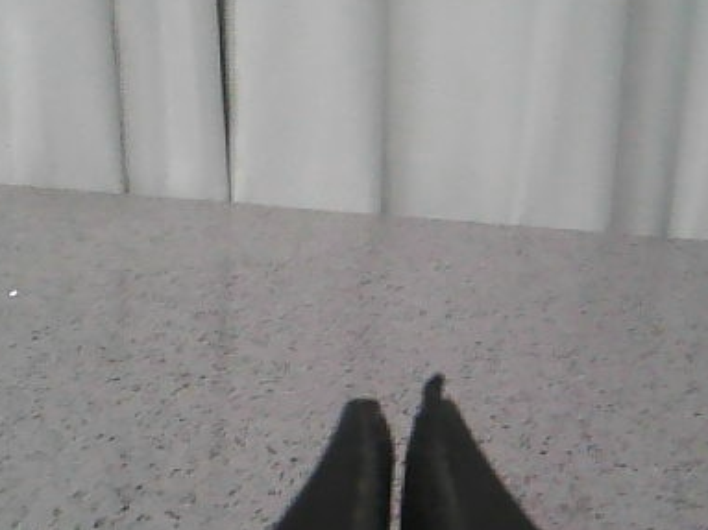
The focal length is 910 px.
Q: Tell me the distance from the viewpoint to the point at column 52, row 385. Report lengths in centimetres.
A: 40.5 cm.
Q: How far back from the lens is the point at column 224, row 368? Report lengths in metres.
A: 0.424 m.
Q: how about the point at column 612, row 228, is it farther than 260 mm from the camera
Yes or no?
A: Yes.
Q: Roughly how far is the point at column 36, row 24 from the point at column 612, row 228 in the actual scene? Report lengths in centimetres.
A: 42.0 cm.
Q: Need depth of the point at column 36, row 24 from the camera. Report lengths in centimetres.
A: 61.8 cm.
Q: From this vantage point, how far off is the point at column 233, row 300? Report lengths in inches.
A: 19.4 in.
